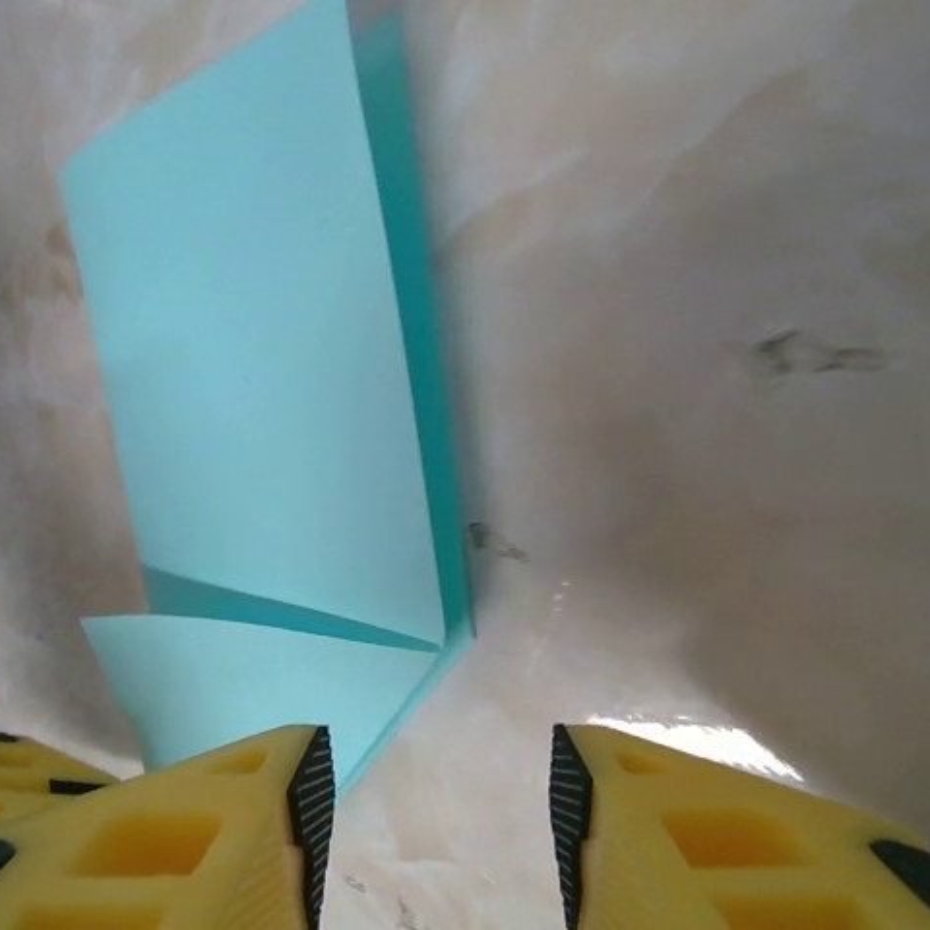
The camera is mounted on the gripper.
Prompt: Relative move from jaws to the paper at (245, 369)?
Response: 3.8 cm left / 2.6 cm up / 7.5 cm forward.

